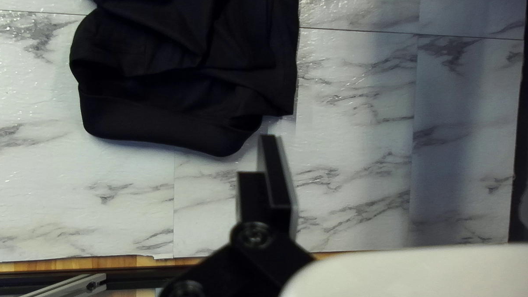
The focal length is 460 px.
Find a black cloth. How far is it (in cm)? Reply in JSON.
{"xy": [185, 45], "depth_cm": 48.8}
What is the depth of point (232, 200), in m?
0.553
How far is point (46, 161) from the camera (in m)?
0.506
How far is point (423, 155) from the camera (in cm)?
60.0
